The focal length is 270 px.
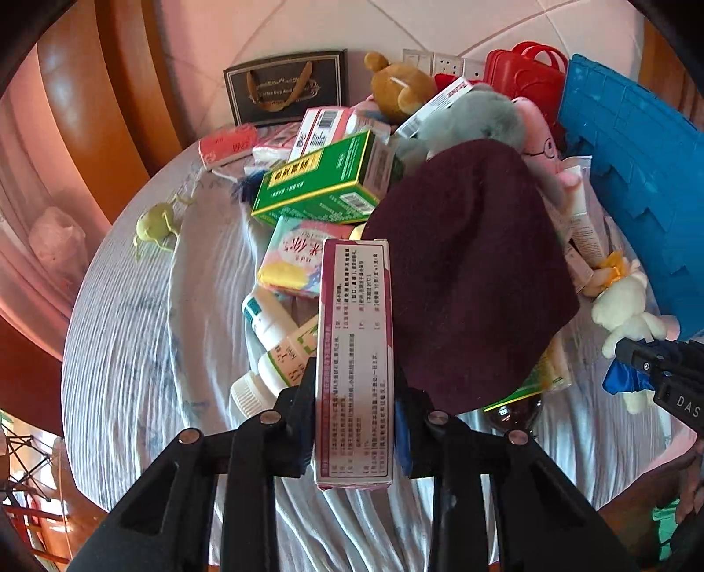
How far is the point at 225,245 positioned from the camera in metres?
0.308

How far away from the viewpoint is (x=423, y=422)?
74 millimetres

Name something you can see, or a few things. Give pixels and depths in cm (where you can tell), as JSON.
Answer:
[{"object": "red case", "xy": [523, 71]}, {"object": "white tablecloth", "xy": [132, 330], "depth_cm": 24.6}, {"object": "maroon cloth", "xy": [475, 273], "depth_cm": 16.6}, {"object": "blue plastic basket", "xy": [638, 176]}, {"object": "dark gift bag", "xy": [286, 86], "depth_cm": 44.7}, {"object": "pink packet", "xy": [295, 260], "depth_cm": 22.9}]

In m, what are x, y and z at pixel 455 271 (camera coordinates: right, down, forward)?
(0.072, -0.018, 0.175)

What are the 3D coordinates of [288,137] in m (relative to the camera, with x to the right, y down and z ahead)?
(-0.099, -0.255, 0.366)

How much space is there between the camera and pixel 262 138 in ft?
1.618

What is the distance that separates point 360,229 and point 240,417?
177 millimetres

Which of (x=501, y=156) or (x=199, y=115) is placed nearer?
(x=501, y=156)

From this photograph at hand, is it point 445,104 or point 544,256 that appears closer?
point 544,256

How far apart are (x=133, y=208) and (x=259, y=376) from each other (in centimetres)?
49.2

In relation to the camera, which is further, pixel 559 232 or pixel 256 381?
pixel 559 232

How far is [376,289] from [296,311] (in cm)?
16.4

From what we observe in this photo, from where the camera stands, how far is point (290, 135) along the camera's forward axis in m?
0.372

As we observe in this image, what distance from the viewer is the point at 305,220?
0.249 meters

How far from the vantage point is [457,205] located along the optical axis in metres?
0.171

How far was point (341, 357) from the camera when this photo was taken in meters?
0.092

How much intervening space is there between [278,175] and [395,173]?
12.2 centimetres

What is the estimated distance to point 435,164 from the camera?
0.565 ft
